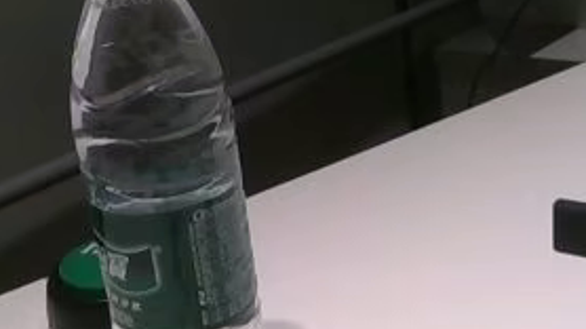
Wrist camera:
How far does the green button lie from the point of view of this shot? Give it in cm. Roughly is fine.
46

